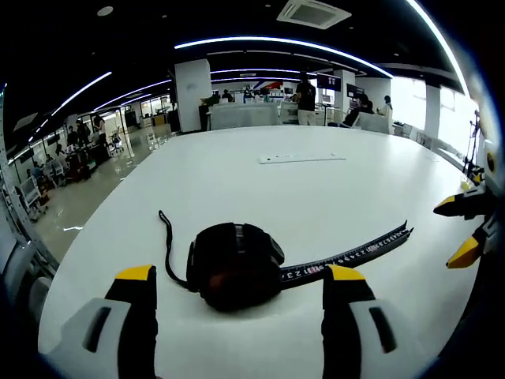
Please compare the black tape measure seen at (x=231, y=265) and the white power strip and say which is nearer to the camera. black tape measure
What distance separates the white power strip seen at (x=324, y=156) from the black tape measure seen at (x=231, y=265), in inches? 19.2
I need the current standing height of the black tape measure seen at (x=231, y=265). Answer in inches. 3.3
